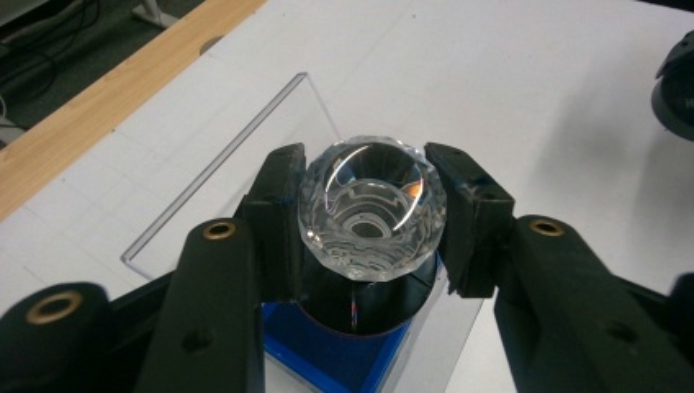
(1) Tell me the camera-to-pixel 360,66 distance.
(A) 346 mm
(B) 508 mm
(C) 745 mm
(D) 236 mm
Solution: A
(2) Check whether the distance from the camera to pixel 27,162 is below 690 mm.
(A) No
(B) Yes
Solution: B
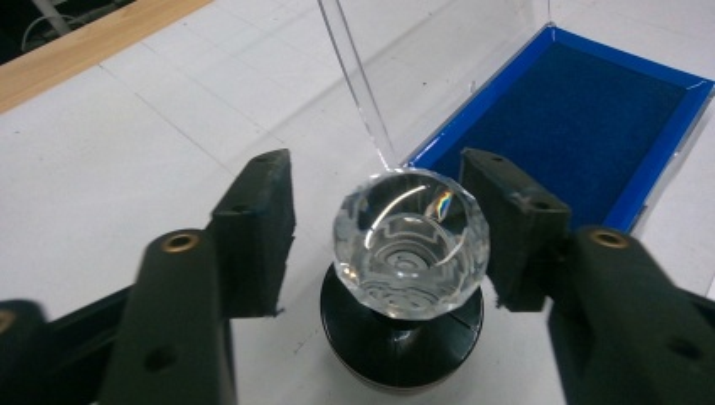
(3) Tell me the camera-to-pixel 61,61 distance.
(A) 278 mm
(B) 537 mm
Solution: A
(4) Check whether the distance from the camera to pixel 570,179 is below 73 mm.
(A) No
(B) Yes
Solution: A
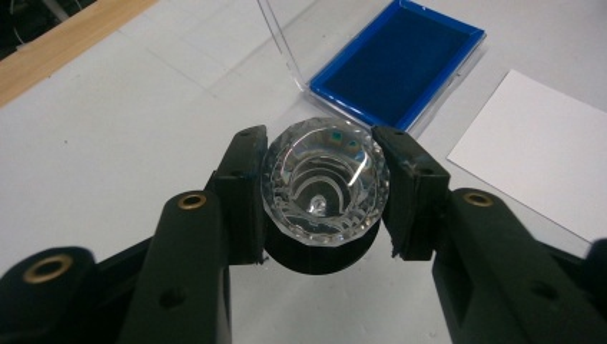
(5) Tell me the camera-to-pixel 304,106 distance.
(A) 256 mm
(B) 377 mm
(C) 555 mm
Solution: A
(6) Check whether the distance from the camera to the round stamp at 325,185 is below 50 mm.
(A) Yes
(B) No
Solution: B
